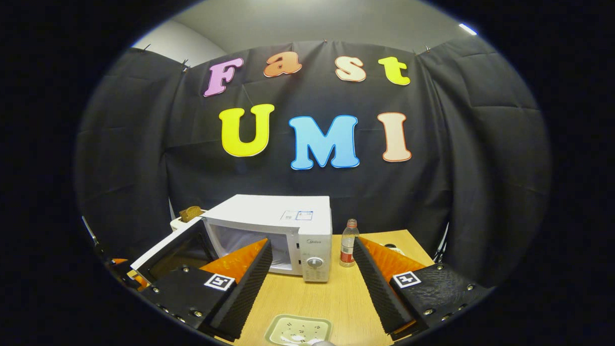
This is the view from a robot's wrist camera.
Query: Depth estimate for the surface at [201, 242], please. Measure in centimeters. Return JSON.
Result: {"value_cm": 38.4}
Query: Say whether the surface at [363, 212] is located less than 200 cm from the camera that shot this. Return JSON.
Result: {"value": true}
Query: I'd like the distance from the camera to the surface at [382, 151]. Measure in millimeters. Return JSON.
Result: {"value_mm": 751}
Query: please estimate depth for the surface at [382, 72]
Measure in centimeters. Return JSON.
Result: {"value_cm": 71.2}
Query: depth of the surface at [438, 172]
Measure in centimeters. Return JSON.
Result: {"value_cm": 68.2}
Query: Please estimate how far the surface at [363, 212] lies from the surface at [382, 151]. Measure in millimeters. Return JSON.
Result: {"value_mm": 376}
